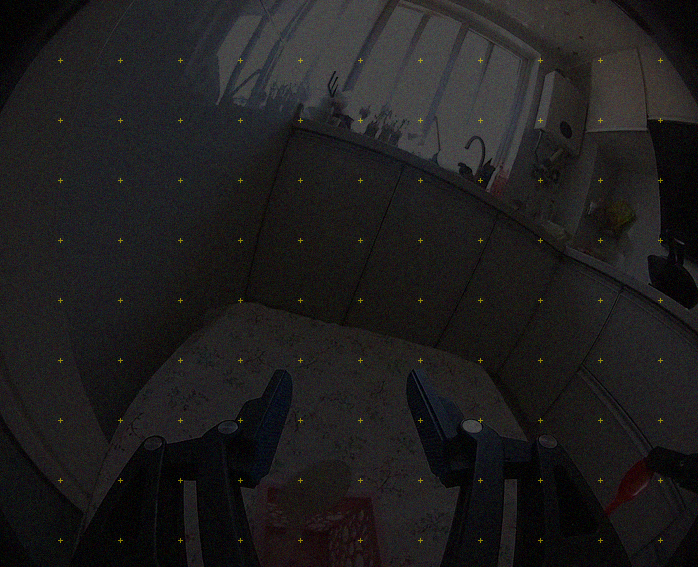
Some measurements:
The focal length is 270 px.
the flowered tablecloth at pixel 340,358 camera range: 45.5 centimeters
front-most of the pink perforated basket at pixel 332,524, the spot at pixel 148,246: the pink perforated basket at pixel 332,524
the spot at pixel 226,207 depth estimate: 56.2 centimeters
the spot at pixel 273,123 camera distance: 59.4 centimeters
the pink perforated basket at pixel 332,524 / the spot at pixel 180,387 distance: 22.0 centimeters
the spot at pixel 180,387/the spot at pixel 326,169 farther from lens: the spot at pixel 326,169
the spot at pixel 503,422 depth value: 42.2 centimeters
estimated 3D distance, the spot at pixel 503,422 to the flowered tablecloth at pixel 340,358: 34.0 centimeters
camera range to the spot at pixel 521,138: 116.2 centimeters
